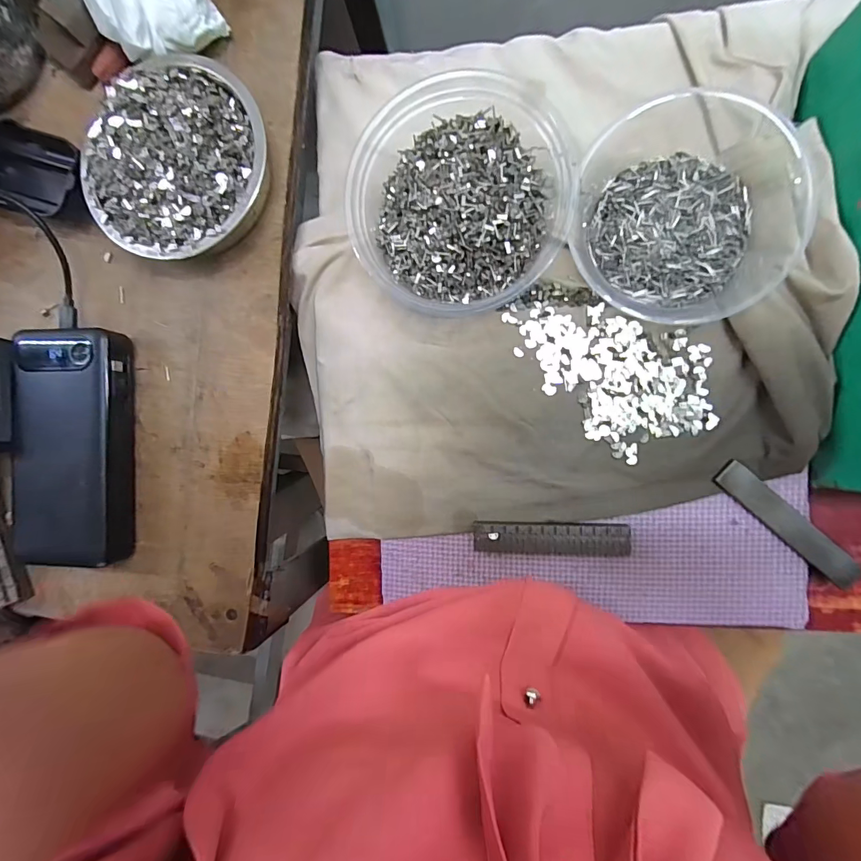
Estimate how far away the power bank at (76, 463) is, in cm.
28.2
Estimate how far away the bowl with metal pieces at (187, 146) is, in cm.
27.4
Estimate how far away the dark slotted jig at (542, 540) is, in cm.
27.5
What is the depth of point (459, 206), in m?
0.25
